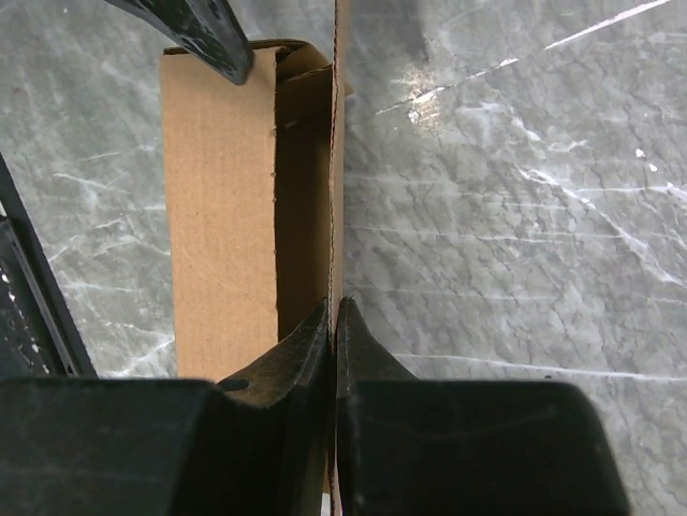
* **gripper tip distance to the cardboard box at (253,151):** 0.06m.
